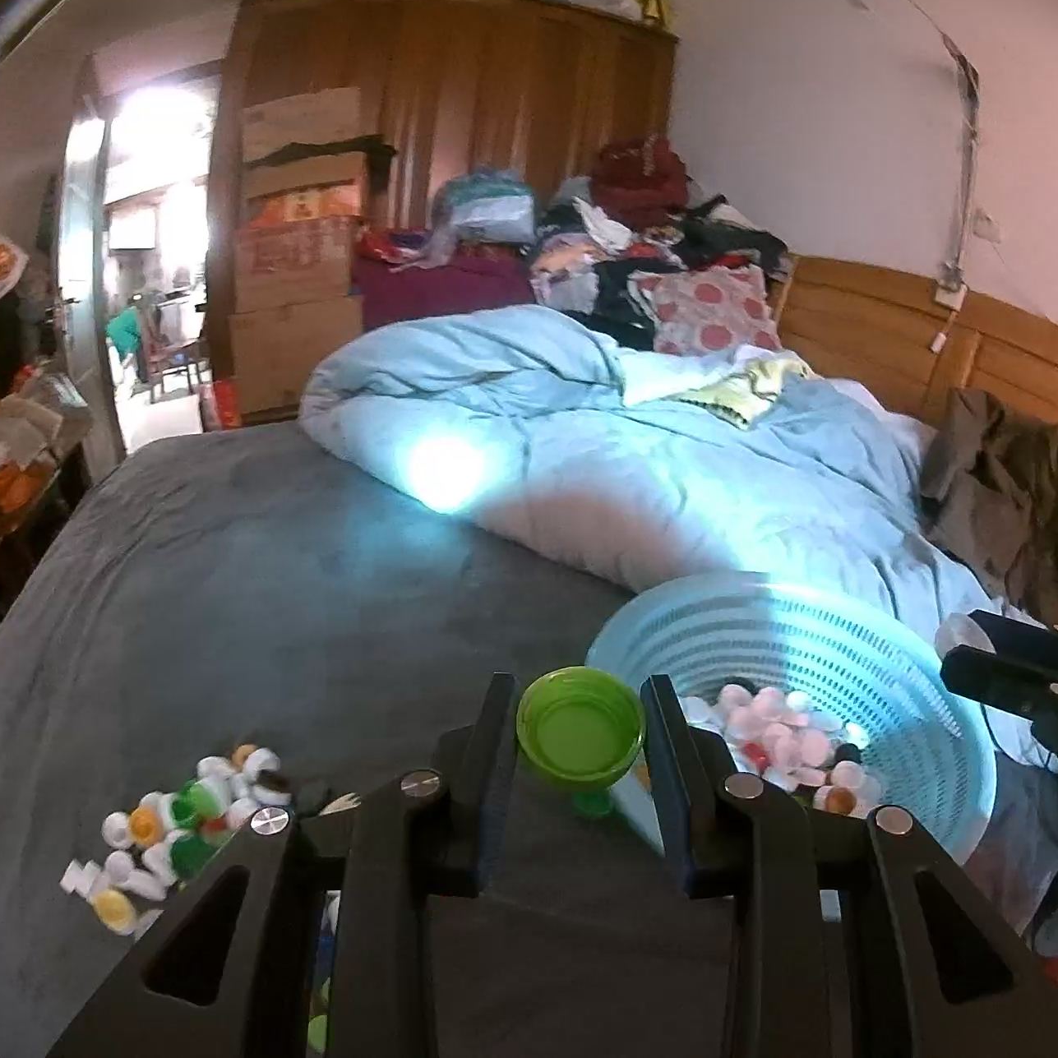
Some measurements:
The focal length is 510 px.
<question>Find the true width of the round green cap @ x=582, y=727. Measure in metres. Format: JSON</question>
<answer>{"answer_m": 0.031}</answer>
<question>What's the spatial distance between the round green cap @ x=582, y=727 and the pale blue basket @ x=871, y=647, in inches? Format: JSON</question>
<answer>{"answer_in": 17.7}</answer>
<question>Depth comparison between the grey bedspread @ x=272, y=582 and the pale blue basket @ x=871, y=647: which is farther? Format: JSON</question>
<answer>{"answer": "grey bedspread"}</answer>
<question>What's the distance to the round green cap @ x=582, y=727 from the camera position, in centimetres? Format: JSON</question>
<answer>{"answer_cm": 11.8}</answer>
